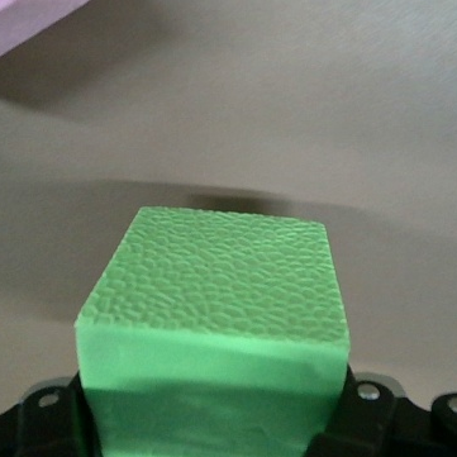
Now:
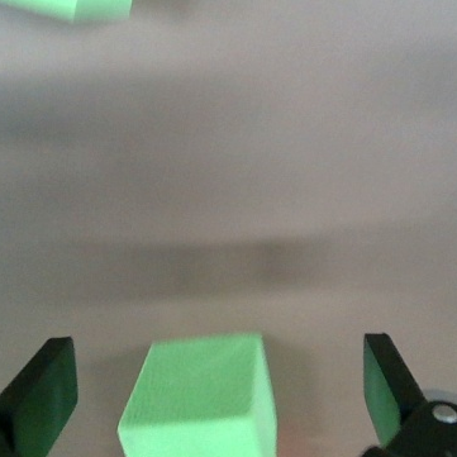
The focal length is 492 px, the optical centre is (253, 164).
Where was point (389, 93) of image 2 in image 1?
[8, 313]
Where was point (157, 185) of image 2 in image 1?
out of view
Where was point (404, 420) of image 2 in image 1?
on the gripper
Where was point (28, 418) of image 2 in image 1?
on the gripper
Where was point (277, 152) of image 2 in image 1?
out of view
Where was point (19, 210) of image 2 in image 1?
out of view
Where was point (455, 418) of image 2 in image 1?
on the gripper
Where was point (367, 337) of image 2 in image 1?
on the gripper
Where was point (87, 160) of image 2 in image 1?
out of view
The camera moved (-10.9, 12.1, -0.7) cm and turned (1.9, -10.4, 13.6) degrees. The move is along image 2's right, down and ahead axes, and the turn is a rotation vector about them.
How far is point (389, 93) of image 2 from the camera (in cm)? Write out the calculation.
Match in image 1: (8, 313)
Lens distortion: small
With the camera's turn undone = (8, 313) rotated by (-1.9, 10.4, -13.6) degrees = (149, 362)
Disparity in y = 362 - 93 = 269 px
Pixels from centre = 362 - 164 = 198 px
Depth = (focal length * move down - pixels from centre * move ahead) / disparity = (492 * 12.1 - 198 * (-0.7)) / 269 = (5953.2 - (-138.6)) / 269 = 6091.8 / 269 = 22.6 cm
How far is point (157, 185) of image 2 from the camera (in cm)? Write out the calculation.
Match in image 1: out of view, so can't triangulate
Estimated depth: about 24.5 cm
